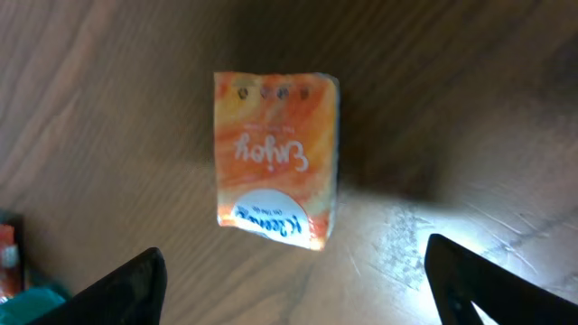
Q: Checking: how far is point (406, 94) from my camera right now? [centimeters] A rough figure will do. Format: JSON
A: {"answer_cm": 13}
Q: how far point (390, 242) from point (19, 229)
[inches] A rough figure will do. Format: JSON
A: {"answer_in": 11}
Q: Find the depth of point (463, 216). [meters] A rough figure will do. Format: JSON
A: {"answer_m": 0.13}
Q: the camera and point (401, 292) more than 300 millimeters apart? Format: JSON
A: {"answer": false}
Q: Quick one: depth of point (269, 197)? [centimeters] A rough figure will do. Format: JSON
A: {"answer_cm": 13}
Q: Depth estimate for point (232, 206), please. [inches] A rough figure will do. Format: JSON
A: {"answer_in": 5}
